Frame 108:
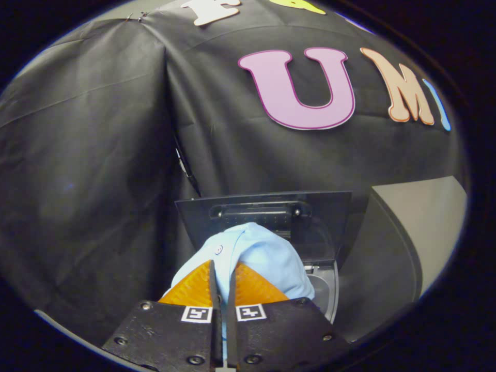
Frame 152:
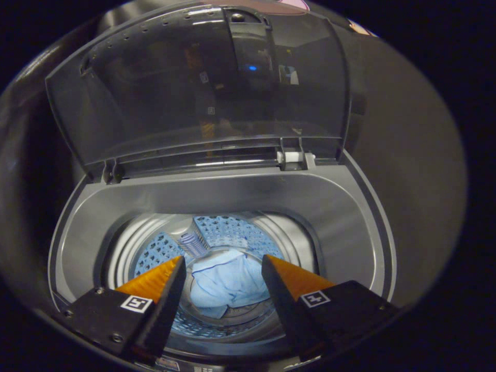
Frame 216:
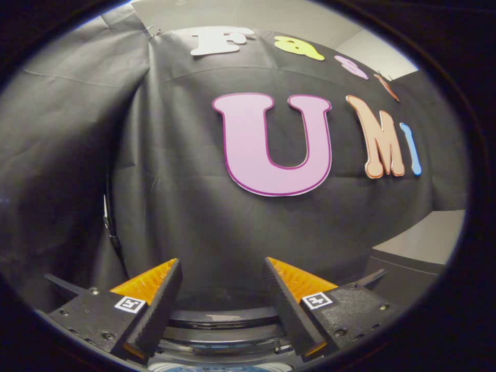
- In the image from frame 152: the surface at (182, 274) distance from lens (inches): 4.6
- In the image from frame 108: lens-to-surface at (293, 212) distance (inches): 11.8
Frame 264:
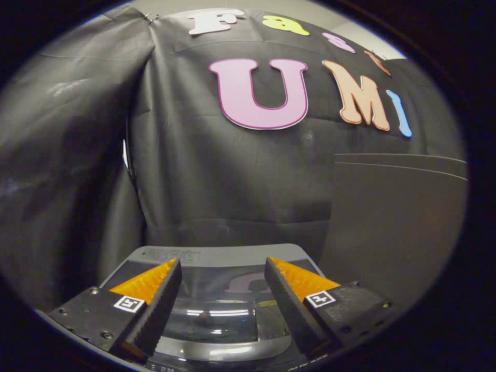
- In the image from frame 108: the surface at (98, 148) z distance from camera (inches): 9.7
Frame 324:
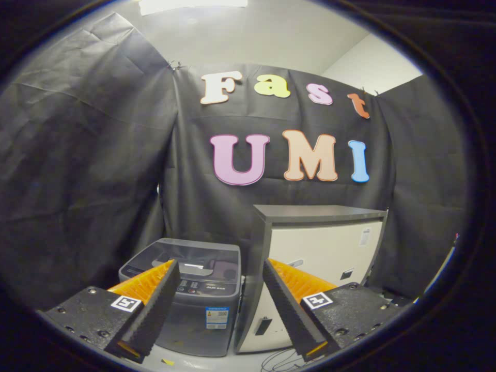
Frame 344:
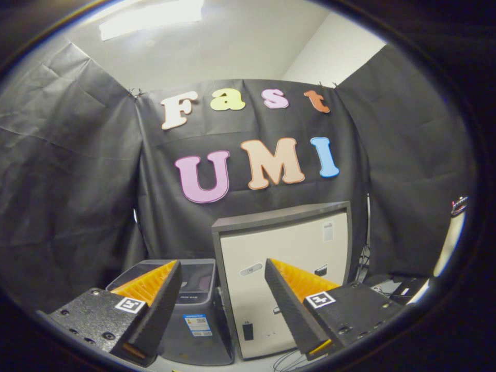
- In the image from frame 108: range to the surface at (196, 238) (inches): 15.4
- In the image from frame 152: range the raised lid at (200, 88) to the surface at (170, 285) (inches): 7.3
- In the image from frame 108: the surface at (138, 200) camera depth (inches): 13.6
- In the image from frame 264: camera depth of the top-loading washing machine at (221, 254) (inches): 11.7
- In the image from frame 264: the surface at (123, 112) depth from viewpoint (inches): 12.8
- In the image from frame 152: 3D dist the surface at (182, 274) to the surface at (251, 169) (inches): 5.1
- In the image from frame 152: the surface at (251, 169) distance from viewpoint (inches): 6.6
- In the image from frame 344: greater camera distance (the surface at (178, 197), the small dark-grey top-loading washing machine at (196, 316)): surface at (178, 197)
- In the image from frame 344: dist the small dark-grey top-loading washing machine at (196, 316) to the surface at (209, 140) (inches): 33.6
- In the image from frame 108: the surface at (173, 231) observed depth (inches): 17.7
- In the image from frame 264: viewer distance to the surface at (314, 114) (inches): 15.3
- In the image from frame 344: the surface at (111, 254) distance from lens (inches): 19.3
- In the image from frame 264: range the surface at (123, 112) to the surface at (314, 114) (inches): 20.1
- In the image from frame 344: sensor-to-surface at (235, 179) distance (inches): 31.6
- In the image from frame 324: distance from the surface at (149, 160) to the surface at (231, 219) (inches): 19.4
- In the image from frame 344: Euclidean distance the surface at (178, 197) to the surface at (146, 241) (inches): 13.2
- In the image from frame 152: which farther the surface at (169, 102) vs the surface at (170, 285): surface at (169, 102)
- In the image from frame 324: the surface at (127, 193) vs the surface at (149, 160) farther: surface at (149, 160)
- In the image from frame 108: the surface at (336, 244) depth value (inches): 12.4
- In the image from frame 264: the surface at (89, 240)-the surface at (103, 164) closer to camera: surface at (89, 240)
